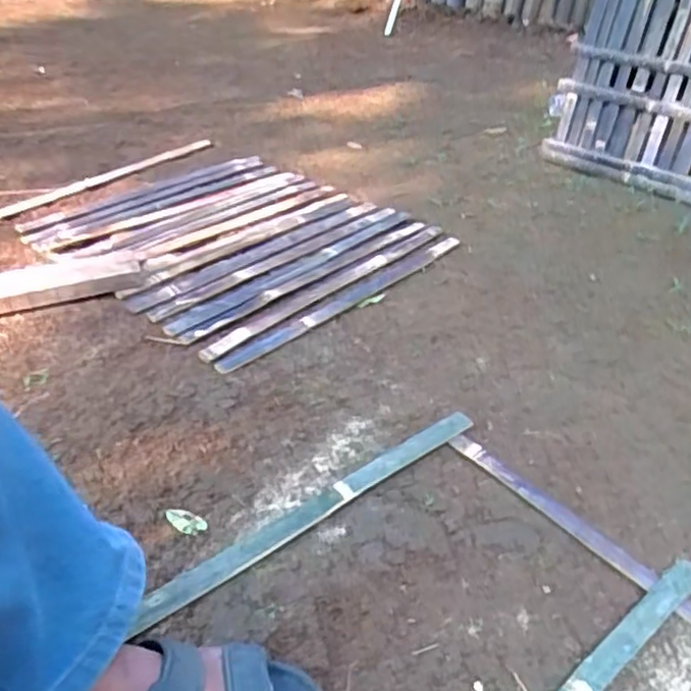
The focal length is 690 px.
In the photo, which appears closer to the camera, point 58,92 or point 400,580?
point 400,580

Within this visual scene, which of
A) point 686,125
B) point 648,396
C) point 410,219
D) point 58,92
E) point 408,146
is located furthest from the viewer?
point 58,92

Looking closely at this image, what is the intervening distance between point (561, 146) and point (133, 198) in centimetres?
118.0

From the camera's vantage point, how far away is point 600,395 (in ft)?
3.62

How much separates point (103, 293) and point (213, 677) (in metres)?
0.79

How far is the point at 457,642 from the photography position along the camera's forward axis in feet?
2.40

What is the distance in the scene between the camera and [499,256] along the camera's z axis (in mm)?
1496

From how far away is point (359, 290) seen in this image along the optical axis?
130.1cm

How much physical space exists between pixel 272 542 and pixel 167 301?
58.3cm

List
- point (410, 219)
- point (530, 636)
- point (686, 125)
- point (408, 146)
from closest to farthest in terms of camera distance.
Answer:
point (530, 636)
point (410, 219)
point (686, 125)
point (408, 146)

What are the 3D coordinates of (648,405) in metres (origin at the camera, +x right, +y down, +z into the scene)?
(0.478, 0.094, 1.092)

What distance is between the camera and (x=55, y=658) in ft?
1.74

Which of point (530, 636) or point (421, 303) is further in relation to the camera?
point (421, 303)

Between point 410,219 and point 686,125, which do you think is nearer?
point 410,219

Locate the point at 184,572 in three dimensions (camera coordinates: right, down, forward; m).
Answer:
(-0.177, 0.251, 0.766)

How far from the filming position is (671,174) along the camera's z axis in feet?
5.90

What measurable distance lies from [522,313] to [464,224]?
37.1 cm

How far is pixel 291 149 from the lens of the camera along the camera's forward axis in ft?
6.59

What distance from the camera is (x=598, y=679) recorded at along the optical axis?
2.253ft

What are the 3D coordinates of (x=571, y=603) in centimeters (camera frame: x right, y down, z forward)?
(25.4, 29.1, 78.1)

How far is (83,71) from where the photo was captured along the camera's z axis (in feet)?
8.54

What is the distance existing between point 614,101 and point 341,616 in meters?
1.62

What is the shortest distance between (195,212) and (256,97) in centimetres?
90.4
